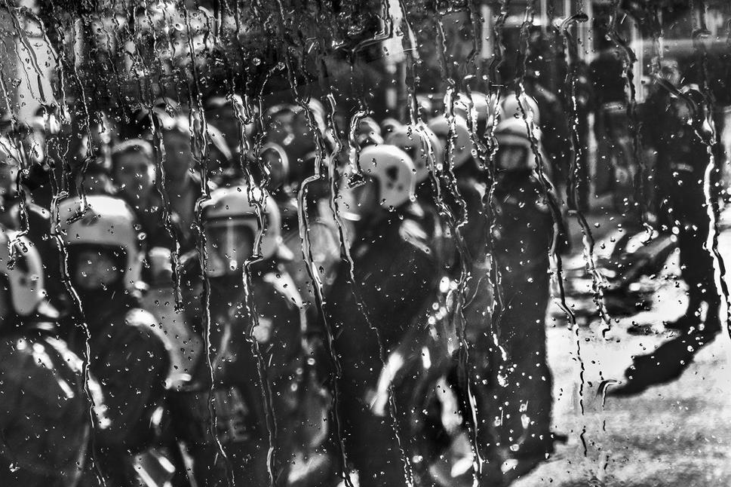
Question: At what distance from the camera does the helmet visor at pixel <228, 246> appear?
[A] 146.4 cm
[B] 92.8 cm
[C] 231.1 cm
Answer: [C] 231.1 cm

